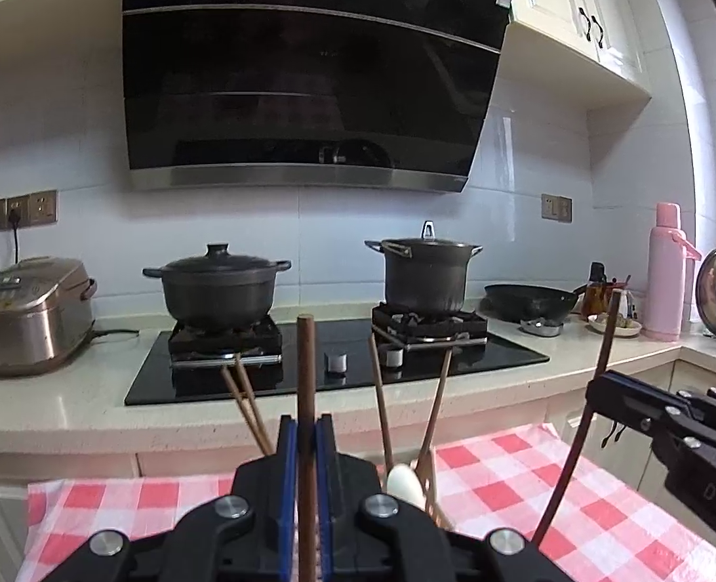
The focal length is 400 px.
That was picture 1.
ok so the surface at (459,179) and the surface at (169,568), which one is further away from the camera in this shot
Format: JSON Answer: {"result": "surface at (459,179)"}
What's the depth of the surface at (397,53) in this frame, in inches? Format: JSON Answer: {"result_in": 33.3}
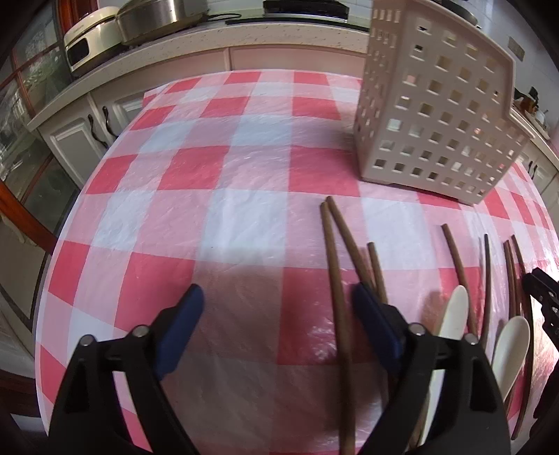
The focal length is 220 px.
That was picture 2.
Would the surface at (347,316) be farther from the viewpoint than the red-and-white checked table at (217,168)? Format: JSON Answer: {"result": false}
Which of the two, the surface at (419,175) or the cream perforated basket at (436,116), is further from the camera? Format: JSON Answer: {"result": "surface at (419,175)"}
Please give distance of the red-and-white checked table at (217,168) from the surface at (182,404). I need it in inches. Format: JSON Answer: {"result_in": 7.0}
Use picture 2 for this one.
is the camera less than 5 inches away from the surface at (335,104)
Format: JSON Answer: {"result": false}
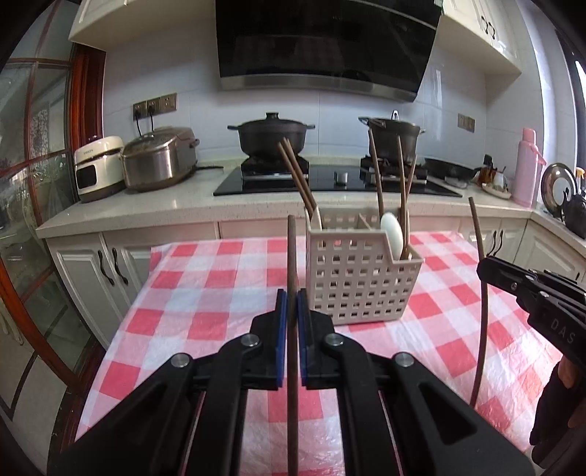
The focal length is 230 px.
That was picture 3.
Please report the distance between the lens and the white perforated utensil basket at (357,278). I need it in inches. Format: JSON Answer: {"result_in": 10.1}
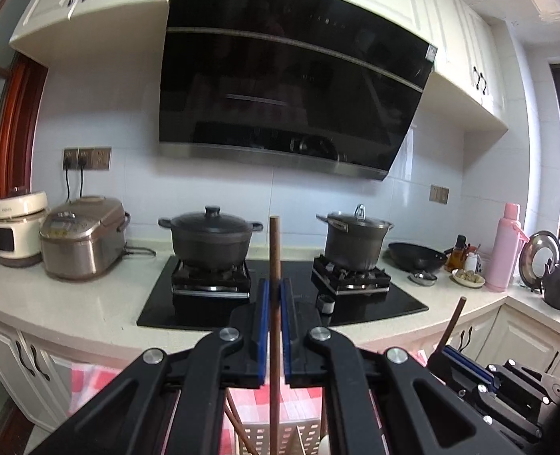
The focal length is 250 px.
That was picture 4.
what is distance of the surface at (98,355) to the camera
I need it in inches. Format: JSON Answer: {"result_in": 14.3}
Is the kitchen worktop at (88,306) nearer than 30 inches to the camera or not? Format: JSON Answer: {"result": true}
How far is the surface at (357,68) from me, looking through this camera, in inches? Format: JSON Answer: {"result_in": 25.8}
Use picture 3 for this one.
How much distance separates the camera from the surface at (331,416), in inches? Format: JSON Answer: {"result_in": 7.0}
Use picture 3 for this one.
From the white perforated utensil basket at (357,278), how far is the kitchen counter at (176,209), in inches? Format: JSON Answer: {"result_in": 16.7}
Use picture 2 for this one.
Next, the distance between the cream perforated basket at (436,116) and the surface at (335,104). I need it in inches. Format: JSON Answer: {"result_in": 6.6}
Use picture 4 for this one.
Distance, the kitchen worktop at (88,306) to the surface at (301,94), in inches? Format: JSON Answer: {"result_in": 33.7}
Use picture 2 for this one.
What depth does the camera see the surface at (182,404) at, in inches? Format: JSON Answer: {"result_in": 3.3}
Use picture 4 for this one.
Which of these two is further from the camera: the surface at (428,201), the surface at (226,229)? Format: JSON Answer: {"result": "surface at (428,201)"}
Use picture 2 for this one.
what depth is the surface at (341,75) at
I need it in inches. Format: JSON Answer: {"result_in": 12.0}
